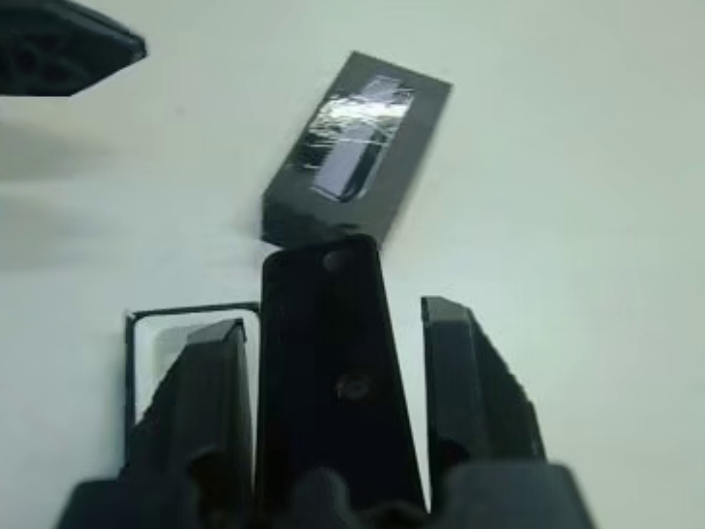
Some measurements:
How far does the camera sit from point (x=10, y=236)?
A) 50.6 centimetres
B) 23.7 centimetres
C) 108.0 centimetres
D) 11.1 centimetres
B
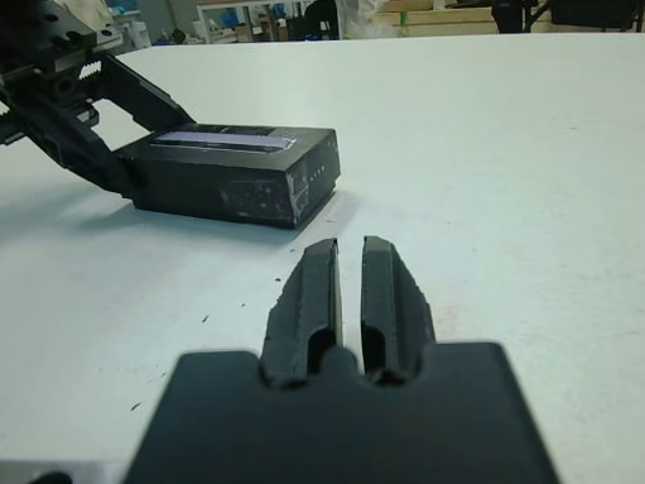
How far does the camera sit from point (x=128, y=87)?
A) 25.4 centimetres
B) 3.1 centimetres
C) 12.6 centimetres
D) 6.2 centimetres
A
